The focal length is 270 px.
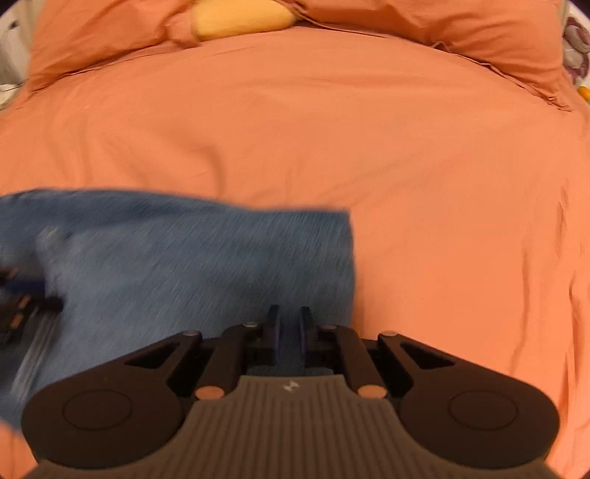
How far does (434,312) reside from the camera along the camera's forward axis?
161mm

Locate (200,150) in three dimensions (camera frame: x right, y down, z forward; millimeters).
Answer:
(-88, -89, 233)

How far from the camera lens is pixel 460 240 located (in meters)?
0.183

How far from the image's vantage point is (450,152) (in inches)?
8.80

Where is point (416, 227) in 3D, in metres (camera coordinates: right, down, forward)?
(0.088, -0.015, 0.190)

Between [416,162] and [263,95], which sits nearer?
[416,162]

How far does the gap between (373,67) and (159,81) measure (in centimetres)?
29.8

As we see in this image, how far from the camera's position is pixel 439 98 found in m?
0.266

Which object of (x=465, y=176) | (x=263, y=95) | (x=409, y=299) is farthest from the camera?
(x=263, y=95)

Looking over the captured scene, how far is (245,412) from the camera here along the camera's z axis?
5.0 centimetres

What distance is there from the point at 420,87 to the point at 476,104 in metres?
0.082

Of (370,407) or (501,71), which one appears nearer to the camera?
(370,407)

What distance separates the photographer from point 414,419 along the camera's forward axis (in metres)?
0.047

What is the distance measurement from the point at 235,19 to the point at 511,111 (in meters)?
0.477

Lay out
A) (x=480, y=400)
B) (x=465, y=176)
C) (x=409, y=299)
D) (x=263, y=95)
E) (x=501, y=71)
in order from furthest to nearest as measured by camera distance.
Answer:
1. (x=501, y=71)
2. (x=263, y=95)
3. (x=465, y=176)
4. (x=409, y=299)
5. (x=480, y=400)

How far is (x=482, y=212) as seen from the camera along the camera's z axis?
19.4 centimetres

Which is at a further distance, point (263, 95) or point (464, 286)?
point (263, 95)

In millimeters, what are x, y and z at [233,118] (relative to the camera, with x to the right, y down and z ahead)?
(-63, -130, 252)

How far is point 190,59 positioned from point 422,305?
44.9cm

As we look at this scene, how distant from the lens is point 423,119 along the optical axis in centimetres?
24.6

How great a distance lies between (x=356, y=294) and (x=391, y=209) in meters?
0.072

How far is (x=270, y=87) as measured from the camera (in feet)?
0.903

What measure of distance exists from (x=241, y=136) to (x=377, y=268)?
168 mm
